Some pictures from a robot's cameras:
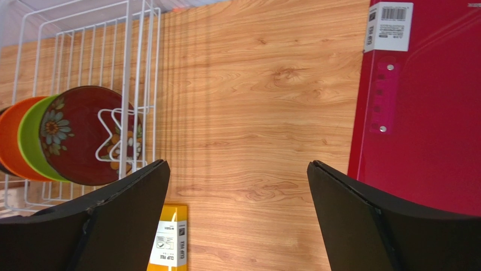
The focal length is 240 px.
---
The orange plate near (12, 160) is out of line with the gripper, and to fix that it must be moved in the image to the right.
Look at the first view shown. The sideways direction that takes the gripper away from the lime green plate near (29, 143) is right.
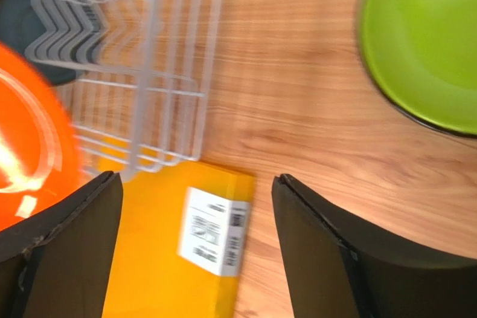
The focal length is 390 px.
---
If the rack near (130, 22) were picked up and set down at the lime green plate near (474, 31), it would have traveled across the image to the right.
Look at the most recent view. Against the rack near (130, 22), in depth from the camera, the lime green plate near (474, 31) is closer.
